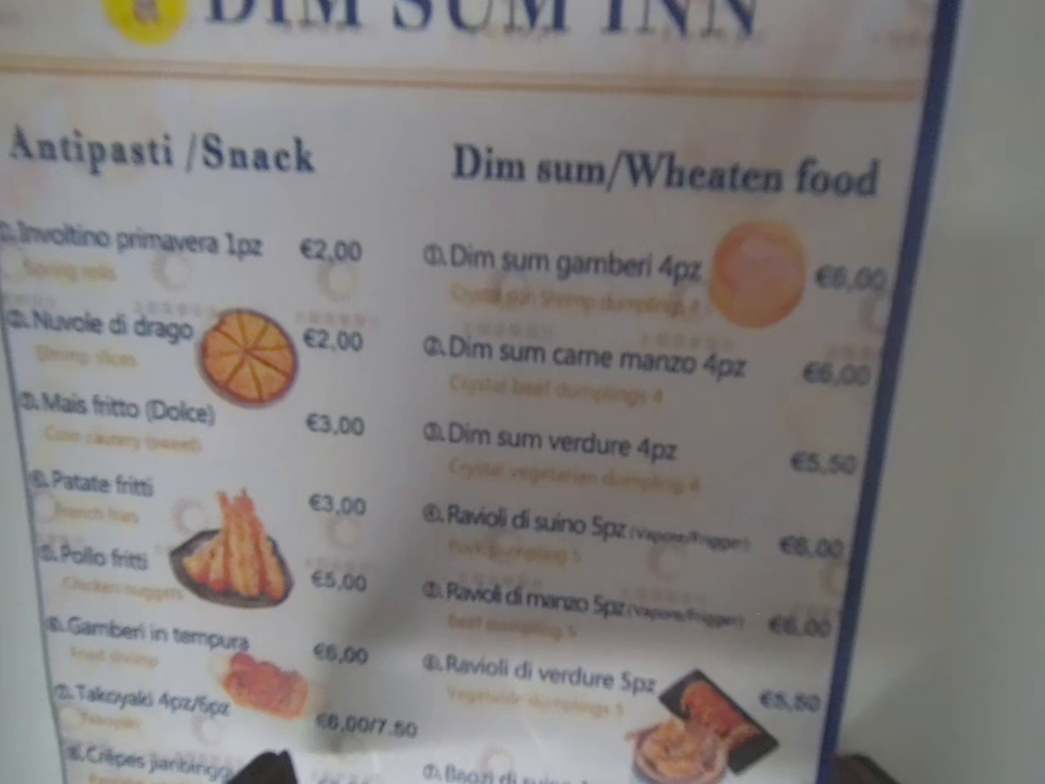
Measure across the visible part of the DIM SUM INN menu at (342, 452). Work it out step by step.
Actual span ≈ 13.5 cm
Endpoints: (23, 452), (881, 452)
Apparent span = 881 - 23 = 858 px
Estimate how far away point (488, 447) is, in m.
0.086
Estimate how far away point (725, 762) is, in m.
0.092
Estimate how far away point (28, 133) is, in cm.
8.4
